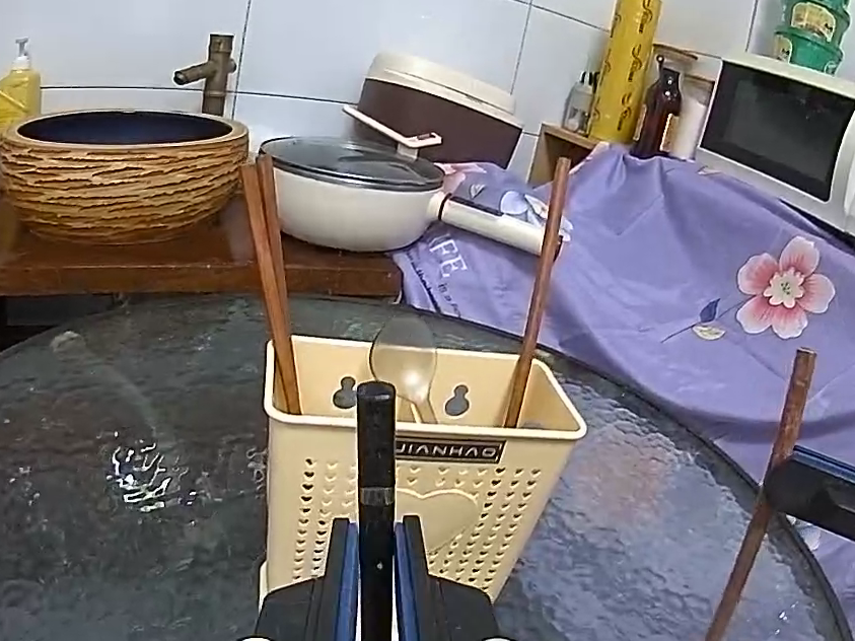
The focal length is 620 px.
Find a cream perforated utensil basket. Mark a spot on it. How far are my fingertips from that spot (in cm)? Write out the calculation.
Where the fingertips would meet: at (378, 536), depth ≈ 13.1 cm
Cream perforated utensil basket: at (427, 479), depth ≈ 27.2 cm
Forward = object depth − fingertip depth = 27.2 − 13.1 = 14.1 cm
Right of the fingertips ≈ 2.1 cm
Down from the fingertips ≈ 1.2 cm
Total distance = √(forward² + right² + down²) = √(14.1² + 2.1² + 1.2²) = 14.3 cm
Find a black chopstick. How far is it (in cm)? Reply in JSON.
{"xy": [376, 464], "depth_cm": 11.3}
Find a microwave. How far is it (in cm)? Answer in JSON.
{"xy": [802, 144], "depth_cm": 81.1}
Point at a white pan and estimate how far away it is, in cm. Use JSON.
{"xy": [356, 195], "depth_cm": 81.0}
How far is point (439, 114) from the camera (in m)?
0.997
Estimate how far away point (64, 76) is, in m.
0.955
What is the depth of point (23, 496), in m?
0.377
